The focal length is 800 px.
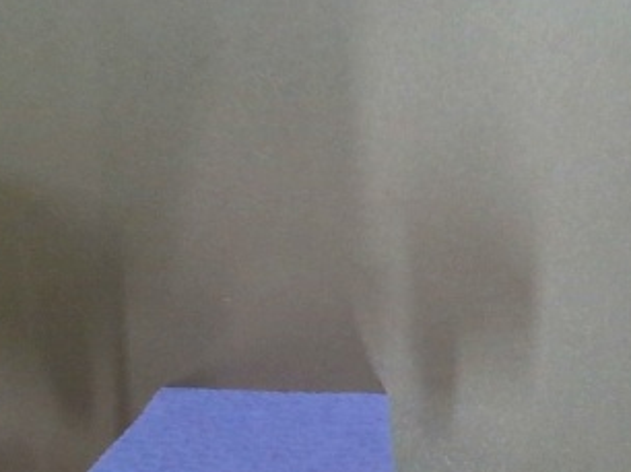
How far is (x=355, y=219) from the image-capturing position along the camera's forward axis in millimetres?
201

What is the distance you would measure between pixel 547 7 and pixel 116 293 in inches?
5.03

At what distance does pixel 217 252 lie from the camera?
204 mm

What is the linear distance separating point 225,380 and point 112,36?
9.0 centimetres

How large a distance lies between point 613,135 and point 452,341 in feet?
0.211

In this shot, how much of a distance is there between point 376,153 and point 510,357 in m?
0.062

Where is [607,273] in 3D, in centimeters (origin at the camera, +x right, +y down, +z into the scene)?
(7.4, 0.9, 19.9)

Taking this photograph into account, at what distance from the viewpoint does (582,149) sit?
0.646 feet

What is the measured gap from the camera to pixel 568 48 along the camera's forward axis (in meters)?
0.195

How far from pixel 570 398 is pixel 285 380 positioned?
0.074 meters

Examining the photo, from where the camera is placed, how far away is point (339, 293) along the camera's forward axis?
0.203m

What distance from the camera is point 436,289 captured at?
20.2 cm

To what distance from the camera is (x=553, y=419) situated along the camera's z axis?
203 mm

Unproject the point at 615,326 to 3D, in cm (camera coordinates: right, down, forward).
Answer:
(7.7, 2.3, 20.0)

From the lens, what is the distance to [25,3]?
20.1 cm

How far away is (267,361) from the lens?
0.206 metres

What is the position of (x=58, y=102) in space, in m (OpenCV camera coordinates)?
(-0.063, -0.033, 0.203)

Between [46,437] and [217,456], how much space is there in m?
0.080
